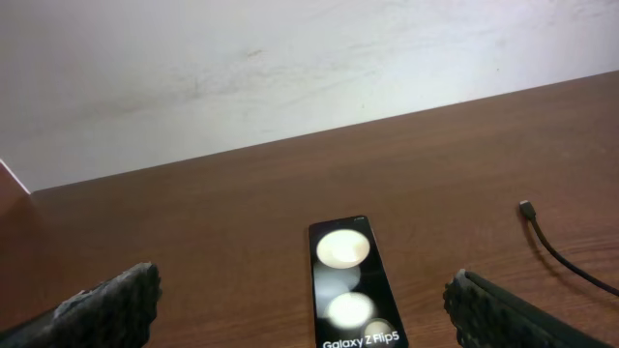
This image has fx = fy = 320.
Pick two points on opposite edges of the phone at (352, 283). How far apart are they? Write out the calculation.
Physical size ≈ 7.0 cm
Edge pixels: (312, 286), (387, 281)
Size in pixels = √((387 - 312)² + (286 - 281)²) = 75 px
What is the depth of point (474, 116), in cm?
55.8
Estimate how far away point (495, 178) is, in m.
0.396
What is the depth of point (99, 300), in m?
0.071
